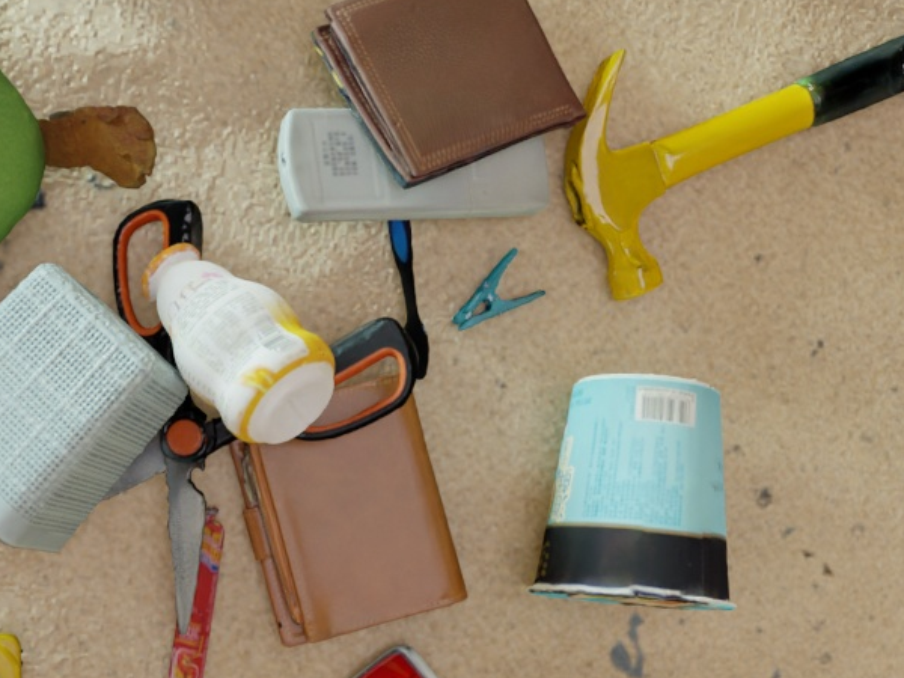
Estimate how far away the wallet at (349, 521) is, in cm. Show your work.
Edges: (324, 439), (375, 626)
Physical size across the view: about 10.5 cm
Apparent size = sqrt((375 - 324)^2 + (626 - 439)^2) = 194 px
Focal length: about 1380 px
Depth = focal length * physical size / apparent size = 1380 * 10.5 / 194 = 74.7 cm
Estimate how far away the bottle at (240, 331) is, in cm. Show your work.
Edges: (151, 261), (313, 423)
Physical size across the view: about 11.3 cm
Apparent size = sqrt((313 - 151)^2 + (423 - 261)^2) = 229 px
Depth = focal length * physical size / apparent size = 1380 * 11.3 / 229 = 68.1 cm
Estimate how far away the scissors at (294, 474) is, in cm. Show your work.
Edges: (120, 222), (183, 628)
Physical size across the view: about 21.4 cm
Apparent size = sqrt((183 - 120)^2 + (628 - 222)^2) = 411 px
Depth = focal length * physical size / apparent size = 1380 * 21.4 / 411 = 71.9 cm
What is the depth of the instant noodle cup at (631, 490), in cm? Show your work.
Edges: (628, 373), (628, 604)
Physical size across the view: about 12.5 cm
Apparent size = 604 - 373 = 231 px
Depth = focal length * physical size / apparent size = 1380 * 12.5 / 231 = 74.7 cm
